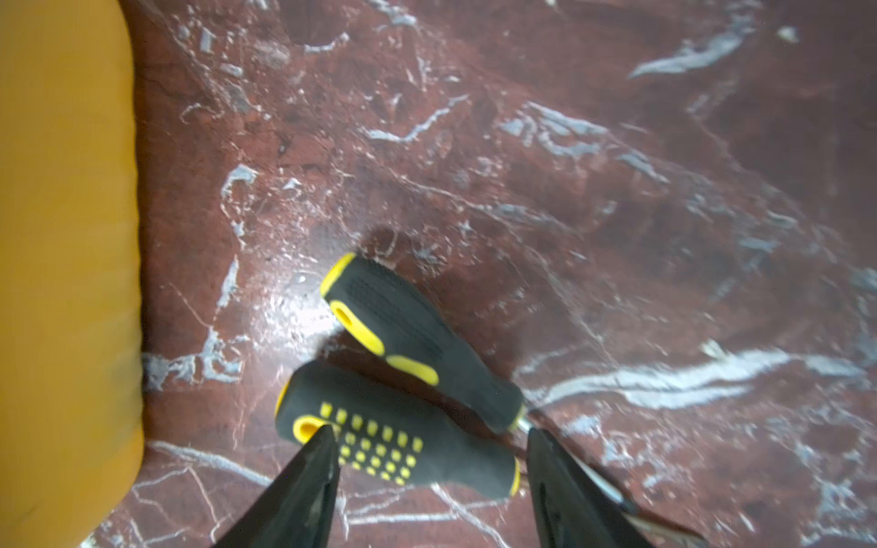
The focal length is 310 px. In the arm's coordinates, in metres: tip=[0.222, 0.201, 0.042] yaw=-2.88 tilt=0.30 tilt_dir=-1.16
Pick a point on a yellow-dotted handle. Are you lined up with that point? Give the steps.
Yellow-dotted handle: pixel (395, 446)
Where the gripper would land: (435, 402)
Gap right in the picture ≈ -0.014 m
Gap up in the picture ≈ -0.010 m
Picture right, in the arm's axes = (cos(yaw), sin(yaw)) = (cos(-2.88), sin(-2.88)) = (-0.966, -0.259)
Picture up, in the arm's axes = (-sin(yaw), cos(yaw)) = (0.259, -0.966)
Move = gap right × picture right + gap up × picture up = -0.014 × (-0.966, -0.259) + (-0.010) × (0.259, -0.966) = (0.011, 0.013) m
Goal = tip + move = (0.222, 0.201) + (0.011, 0.013) = (0.233, 0.214) m
Distance to move = √(0.011² + 0.013²) = 0.017 m
Lined up (within 0.02 m)? 0.017 < 0.02, so yes
